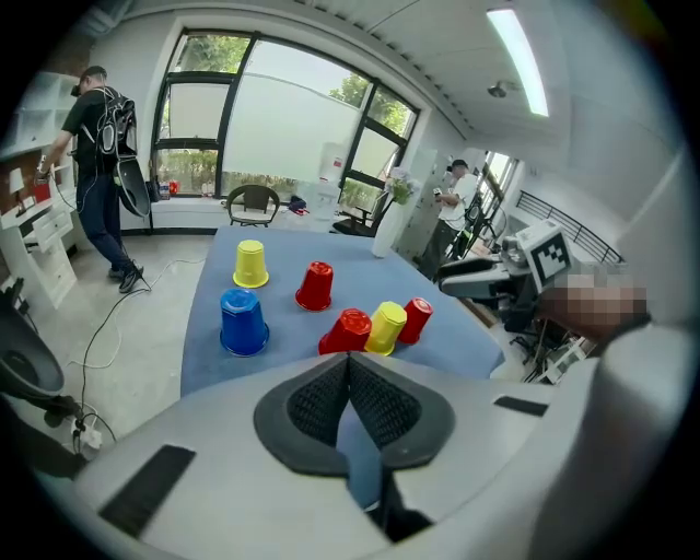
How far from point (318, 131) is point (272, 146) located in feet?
2.101

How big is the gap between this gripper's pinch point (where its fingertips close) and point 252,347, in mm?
176

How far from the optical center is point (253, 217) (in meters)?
1.536

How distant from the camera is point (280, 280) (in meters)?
0.358

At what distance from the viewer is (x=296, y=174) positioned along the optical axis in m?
2.051

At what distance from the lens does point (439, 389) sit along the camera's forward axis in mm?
61

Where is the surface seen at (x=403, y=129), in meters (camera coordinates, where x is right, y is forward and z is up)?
(0.948, 2.196, 2.469)

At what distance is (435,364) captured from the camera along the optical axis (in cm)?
28.4

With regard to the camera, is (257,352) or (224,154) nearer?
(257,352)

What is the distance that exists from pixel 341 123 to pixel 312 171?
81.8cm

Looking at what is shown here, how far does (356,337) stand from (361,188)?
2.890 m

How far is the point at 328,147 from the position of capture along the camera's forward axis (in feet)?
5.226

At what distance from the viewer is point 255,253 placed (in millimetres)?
287

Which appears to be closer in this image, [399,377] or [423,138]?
[399,377]

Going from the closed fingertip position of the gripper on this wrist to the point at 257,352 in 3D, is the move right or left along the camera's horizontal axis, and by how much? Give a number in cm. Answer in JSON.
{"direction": "left", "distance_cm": 13.9}

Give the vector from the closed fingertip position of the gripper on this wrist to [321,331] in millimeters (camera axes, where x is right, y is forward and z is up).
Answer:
(-55, 170, -49)

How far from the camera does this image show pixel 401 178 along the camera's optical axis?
1.467ft

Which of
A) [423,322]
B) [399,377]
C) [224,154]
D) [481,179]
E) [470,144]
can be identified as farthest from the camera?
[481,179]

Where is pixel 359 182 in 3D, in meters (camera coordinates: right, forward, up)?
(0.199, 2.540, 1.538)

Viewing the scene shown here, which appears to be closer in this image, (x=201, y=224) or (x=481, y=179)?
(x=201, y=224)

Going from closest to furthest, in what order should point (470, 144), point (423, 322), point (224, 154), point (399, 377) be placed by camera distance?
point (399, 377) → point (423, 322) → point (224, 154) → point (470, 144)

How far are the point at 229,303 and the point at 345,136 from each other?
2694mm

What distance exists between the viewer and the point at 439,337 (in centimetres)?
35.5

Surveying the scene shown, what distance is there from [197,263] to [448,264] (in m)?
1.918

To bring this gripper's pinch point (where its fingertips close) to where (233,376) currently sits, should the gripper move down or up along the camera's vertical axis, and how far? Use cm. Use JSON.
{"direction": "down", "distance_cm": 8.1}

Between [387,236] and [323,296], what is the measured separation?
38.1cm

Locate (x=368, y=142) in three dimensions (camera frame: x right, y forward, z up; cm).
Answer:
(32.2, 216.4, 205.4)
